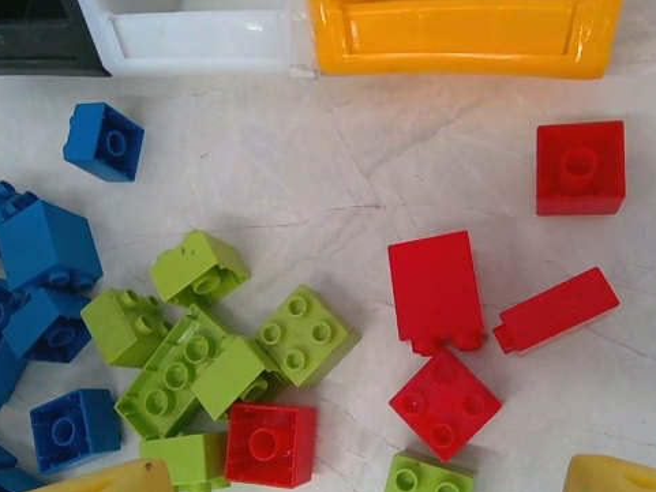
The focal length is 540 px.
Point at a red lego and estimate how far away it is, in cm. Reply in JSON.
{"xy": [587, 296], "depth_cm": 18.7}
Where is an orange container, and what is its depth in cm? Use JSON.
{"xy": [389, 12], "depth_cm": 21.7}
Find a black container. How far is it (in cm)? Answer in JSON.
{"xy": [26, 22], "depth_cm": 28.1}
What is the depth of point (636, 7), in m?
0.233
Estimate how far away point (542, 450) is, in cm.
20.9
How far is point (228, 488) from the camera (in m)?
0.244
